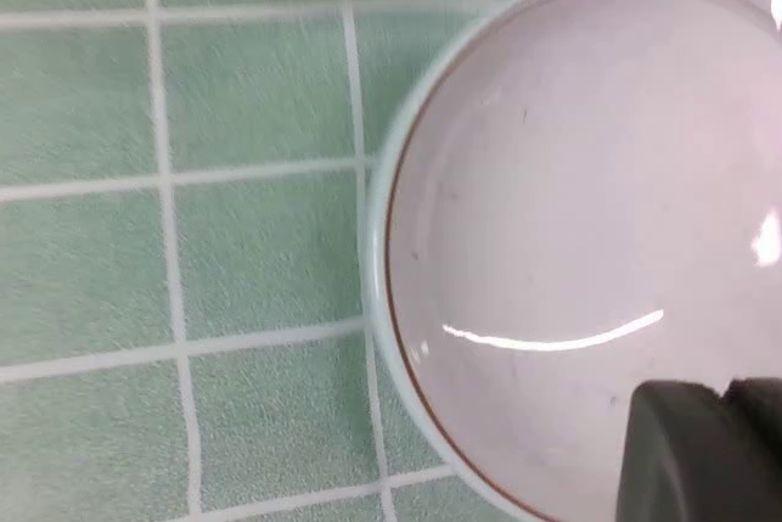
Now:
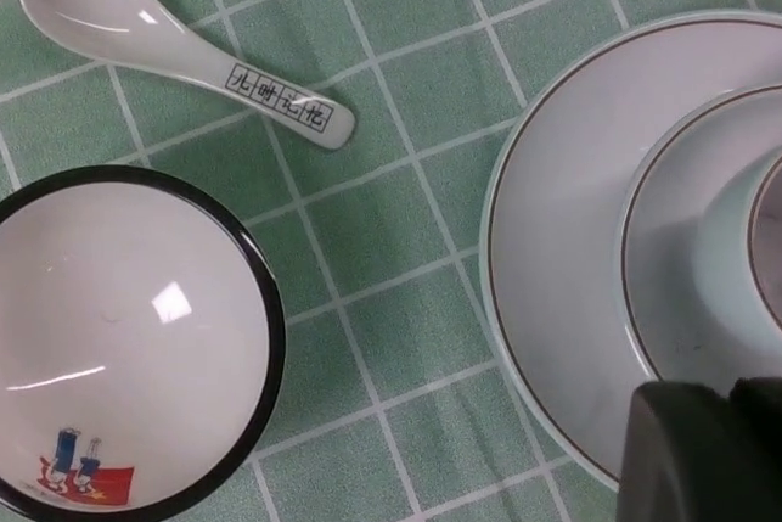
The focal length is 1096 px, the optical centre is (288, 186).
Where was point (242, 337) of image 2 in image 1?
out of view
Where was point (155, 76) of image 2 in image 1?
out of view
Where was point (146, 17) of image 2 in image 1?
out of view
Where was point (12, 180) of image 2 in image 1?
out of view
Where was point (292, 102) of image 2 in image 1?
out of view
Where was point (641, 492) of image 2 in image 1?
on the gripper
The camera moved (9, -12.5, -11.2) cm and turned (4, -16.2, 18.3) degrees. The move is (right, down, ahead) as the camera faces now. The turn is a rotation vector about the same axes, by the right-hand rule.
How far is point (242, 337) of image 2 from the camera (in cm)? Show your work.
Same point in image 1: out of view, so can't triangulate
Depth ~ 35.3 cm
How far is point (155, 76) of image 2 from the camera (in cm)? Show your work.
Same point in image 1: out of view, so can't triangulate
Depth ~ 41.3 cm
